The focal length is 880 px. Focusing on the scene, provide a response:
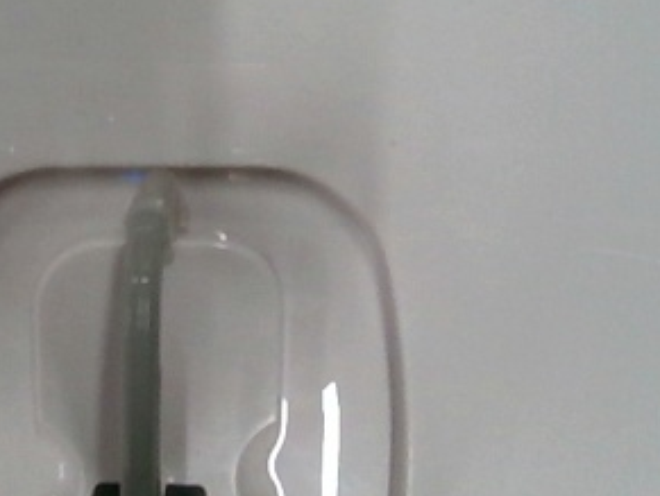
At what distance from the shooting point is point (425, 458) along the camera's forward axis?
192mm

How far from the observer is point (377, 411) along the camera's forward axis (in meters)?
0.189

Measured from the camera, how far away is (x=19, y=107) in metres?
0.166

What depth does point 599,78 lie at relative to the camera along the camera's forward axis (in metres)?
0.185

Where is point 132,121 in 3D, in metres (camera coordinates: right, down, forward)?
(-0.039, -0.025, 0.170)

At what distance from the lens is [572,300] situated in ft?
0.634

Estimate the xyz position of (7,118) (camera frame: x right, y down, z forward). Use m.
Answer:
(-0.063, -0.025, 0.166)

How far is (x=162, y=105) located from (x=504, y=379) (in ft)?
0.302

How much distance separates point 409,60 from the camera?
0.583ft

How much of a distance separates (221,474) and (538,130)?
97mm

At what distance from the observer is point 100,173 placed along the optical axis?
172 mm

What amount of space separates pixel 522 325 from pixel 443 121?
47 millimetres

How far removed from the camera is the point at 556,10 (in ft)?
0.594

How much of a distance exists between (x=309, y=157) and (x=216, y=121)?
0.80 inches
